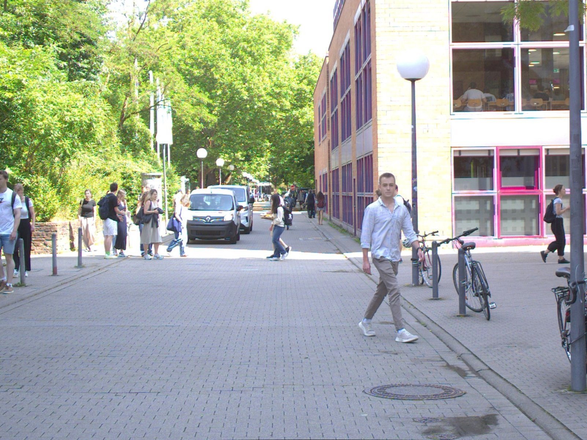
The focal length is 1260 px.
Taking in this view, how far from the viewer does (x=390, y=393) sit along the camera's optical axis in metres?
9.97

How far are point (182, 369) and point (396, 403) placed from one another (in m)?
2.71

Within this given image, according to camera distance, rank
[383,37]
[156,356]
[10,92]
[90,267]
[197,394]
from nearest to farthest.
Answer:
[197,394], [156,356], [90,267], [10,92], [383,37]

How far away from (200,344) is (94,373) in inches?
96.8

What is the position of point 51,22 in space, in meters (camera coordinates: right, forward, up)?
(-8.20, 42.84, 6.65)

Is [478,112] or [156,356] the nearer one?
[156,356]

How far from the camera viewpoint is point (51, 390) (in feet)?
33.4

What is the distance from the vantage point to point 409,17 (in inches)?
1341

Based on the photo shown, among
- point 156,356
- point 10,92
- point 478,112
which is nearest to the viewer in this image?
point 156,356

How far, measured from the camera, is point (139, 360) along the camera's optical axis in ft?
39.5

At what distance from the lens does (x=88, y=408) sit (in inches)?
369

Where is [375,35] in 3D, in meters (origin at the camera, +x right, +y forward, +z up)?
(2.60, 39.74, 5.83)

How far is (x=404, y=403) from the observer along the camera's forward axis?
9698mm

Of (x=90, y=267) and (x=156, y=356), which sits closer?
(x=156, y=356)

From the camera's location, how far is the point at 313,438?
8218mm

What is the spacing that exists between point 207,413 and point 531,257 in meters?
21.9

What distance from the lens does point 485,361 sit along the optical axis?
12.0 m

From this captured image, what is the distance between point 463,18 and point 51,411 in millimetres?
34612

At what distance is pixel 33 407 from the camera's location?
30.5 ft

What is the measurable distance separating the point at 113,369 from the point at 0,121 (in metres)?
24.7

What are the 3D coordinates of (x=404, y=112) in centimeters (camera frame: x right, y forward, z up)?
(303, 3415, 292)

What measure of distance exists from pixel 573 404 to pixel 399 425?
1.42m
